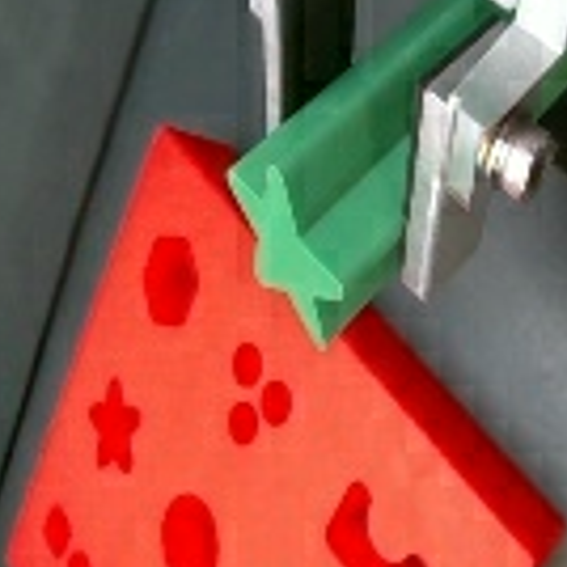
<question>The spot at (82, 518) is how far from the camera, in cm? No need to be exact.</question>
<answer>37</answer>
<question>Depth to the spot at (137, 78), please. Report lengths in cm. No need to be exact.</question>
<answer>42</answer>
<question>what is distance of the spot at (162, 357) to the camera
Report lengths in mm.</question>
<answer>331</answer>
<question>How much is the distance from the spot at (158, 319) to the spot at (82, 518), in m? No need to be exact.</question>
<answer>0.10</answer>
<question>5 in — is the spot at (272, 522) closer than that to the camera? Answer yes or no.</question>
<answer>no</answer>
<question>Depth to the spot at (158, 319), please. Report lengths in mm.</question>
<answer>336</answer>
